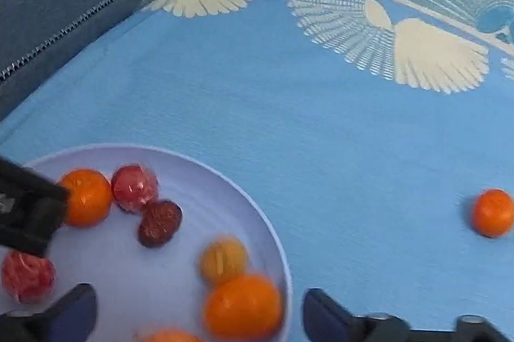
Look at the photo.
Q: If this picture were rotated 180 degrees, would the wrinkled red date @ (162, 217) end up to the left or right of the orange @ (243, 309)?
A: Right.
Q: To tow the wrinkled red date closer to the centre of the photo, which side of it should the rope be tied to, right or left?
A: Right.
Q: If only the left half of the picture were kept, would the part of the light blue plate @ (149, 291) be cropped out?
A: No.
Q: Suppose the image is cut in two down the middle and only the right piece is saved. Is the part of the light blue plate @ (149, 291) in the saved piece?
A: No.
